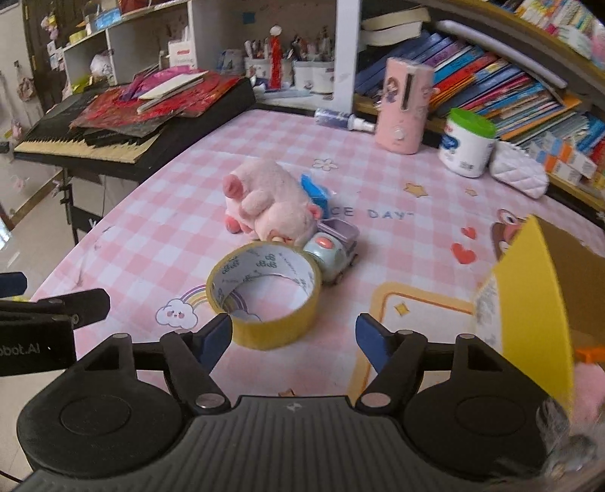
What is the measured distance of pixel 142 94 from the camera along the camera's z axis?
0.54 m

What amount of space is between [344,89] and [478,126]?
27.0 centimetres

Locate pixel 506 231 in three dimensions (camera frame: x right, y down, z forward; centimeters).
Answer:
(32.3, -3.0, 33.4)

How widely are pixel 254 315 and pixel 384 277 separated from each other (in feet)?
0.44

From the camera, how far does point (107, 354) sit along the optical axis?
71 mm

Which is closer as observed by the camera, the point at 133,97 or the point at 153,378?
the point at 153,378

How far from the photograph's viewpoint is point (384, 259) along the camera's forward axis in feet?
0.97

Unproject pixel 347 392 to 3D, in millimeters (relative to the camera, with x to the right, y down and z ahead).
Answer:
(44, 111, 201)

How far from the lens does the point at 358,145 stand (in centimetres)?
47.3

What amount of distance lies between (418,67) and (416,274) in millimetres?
327

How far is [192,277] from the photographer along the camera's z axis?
0.28 m

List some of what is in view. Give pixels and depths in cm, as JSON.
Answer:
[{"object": "pink checked tablecloth", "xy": [163, 226], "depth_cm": 32.6}, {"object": "open yellow cardboard box", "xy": [529, 302], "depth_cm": 14.6}, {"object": "pink plush pig", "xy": [264, 200], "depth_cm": 26.1}, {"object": "small pastel toy truck", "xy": [335, 249], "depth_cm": 25.1}, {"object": "yellow tape roll", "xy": [264, 293], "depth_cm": 26.5}]

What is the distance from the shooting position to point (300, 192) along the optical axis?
0.28m

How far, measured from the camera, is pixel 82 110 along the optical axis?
24.57 inches

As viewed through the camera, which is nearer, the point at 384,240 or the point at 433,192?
the point at 384,240

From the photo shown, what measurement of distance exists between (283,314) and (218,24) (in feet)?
2.72

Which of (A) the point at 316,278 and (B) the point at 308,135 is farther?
(B) the point at 308,135

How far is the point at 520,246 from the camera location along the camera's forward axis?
7.03 inches
